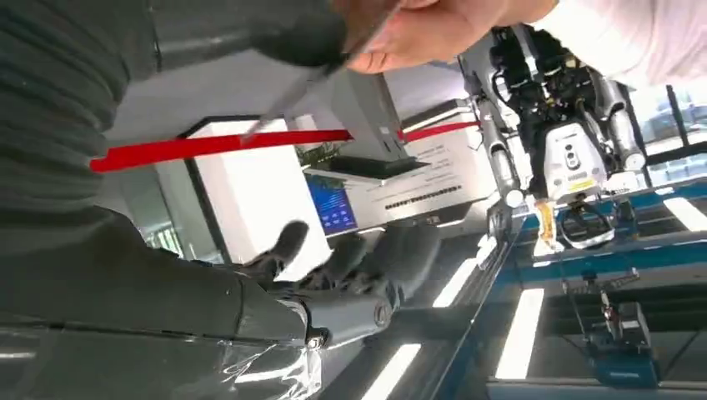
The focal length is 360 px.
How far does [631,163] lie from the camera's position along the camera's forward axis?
1795 mm

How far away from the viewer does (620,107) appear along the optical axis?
182.6 cm

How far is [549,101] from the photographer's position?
6.163ft

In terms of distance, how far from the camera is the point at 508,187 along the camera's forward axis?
1921 mm

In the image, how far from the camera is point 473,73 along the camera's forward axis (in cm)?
199.0

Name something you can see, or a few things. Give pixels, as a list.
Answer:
- card [288, 97]

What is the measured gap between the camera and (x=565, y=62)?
1.871m

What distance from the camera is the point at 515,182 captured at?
6.305 ft
